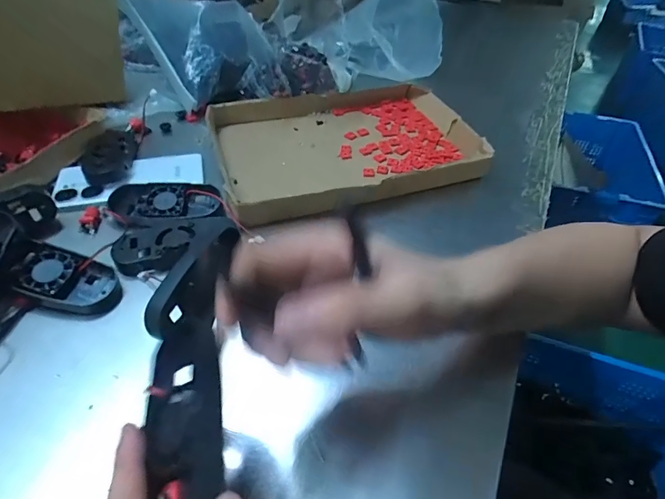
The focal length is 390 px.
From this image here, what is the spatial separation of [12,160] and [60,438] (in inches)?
14.43

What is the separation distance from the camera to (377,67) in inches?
26.89

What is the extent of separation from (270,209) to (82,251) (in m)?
0.197

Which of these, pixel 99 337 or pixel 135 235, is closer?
pixel 99 337

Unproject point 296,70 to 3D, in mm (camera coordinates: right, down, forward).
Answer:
(-54, -271, 593)

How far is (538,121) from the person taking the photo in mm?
610

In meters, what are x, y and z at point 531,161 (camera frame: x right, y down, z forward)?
(0.265, -0.116, 0.522)

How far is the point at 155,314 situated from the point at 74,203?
0.705 ft

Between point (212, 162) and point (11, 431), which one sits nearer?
point (11, 431)

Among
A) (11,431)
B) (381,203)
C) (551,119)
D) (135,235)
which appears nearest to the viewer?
(11,431)

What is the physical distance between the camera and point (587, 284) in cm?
30.5

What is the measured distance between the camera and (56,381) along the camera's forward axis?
0.977 ft

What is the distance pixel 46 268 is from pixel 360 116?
0.434 meters

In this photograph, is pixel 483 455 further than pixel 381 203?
No

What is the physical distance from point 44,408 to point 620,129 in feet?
7.364

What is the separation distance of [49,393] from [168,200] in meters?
0.207

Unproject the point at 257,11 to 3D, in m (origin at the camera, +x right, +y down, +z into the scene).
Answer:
(-0.162, -0.514, 0.847)

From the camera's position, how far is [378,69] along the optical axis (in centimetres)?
68.7

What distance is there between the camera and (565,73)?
0.766 m

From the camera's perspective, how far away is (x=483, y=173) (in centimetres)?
46.8

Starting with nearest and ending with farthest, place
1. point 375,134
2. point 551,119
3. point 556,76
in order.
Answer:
1. point 375,134
2. point 551,119
3. point 556,76

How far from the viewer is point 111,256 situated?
14.20 inches

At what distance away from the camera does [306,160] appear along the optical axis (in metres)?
0.506
